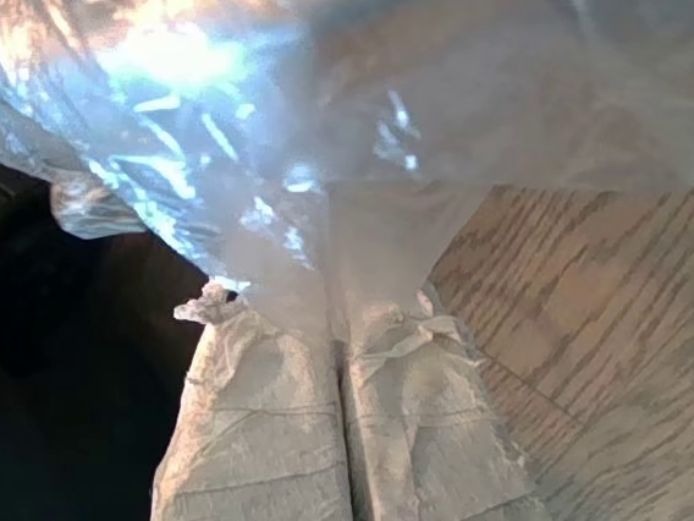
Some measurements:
Between point 60,398 and point 623,417, how far is it? Measure in millimetres. Number only. Answer: 288
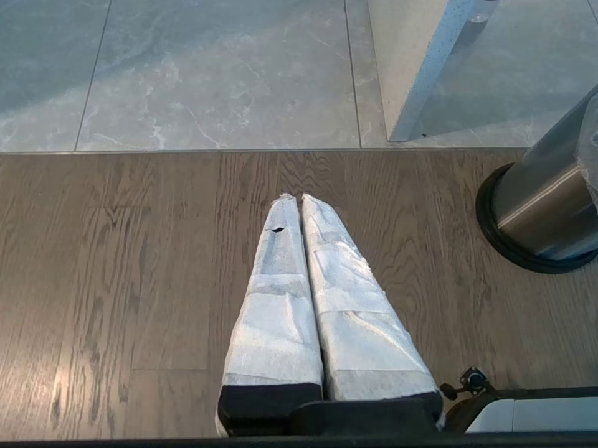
Between point 30,379 and point 268,198, how far is it? Measure in millimetres. Number only. Answer: 529
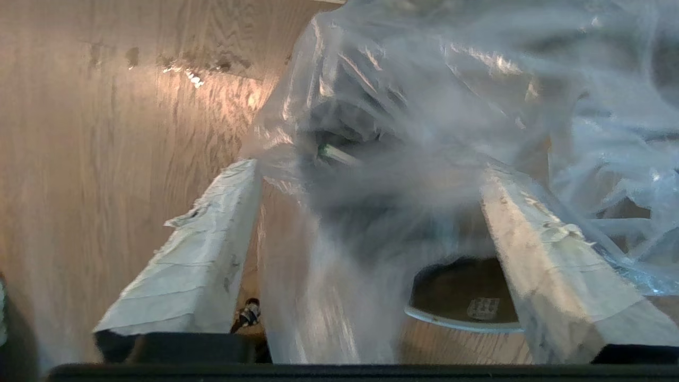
Between point 35,94 and point 198,104, how far is it? Measure in millimetres. Number only. Answer: 572
